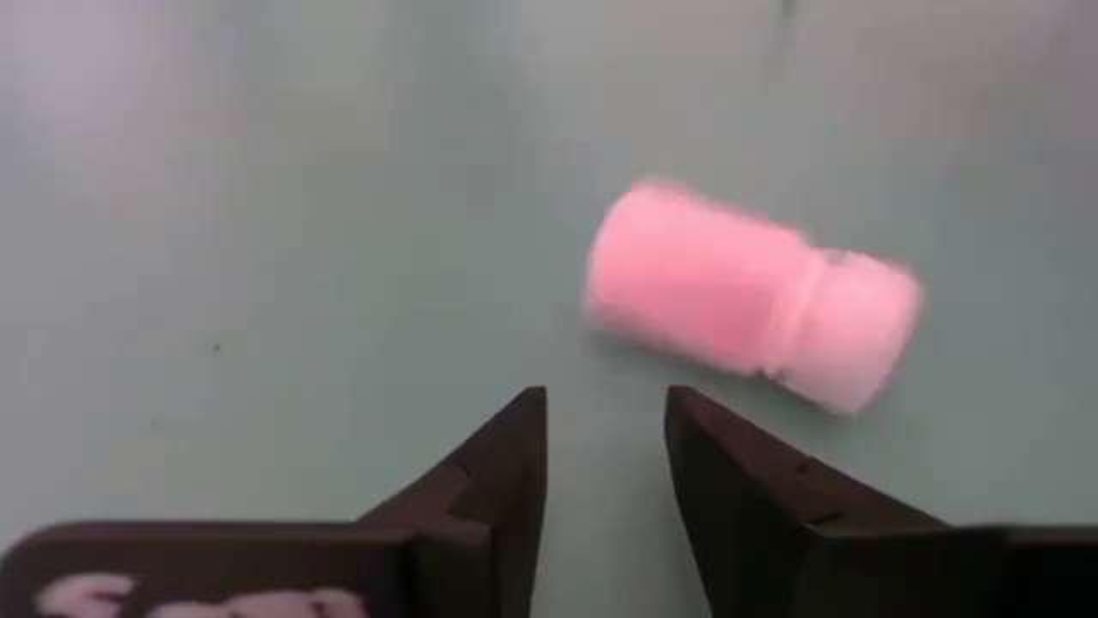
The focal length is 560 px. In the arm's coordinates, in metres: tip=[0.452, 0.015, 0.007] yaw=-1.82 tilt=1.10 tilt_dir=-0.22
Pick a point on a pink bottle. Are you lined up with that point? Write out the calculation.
Pink bottle: at (714, 284)
Spot straight below the gripper: (605, 449)
Offset right in the picture ≈ 0.024 m
Offset up in the picture ≈ 0.023 m
Picture right, in the arm's axes = (cos(yaw), sin(yaw)) = (cos(-1.82), sin(-1.82)) = (-0.247, -0.969)
Picture up, in the arm's axes = (-sin(yaw), cos(yaw)) = (0.969, -0.247)
Move = offset right × picture right + offset up × picture up = 0.024 × (-0.247, -0.969) + 0.023 × (0.969, -0.247) = (0.016, -0.029) m
Target = tip + move = (0.452, 0.015) + (0.016, -0.029) = (0.468, -0.014) m
Length of the move = √(0.016² + (-0.029)²) = 0.033 m
Lined up (within 0.02 m)? 0.033 ≥ 0.02, so no
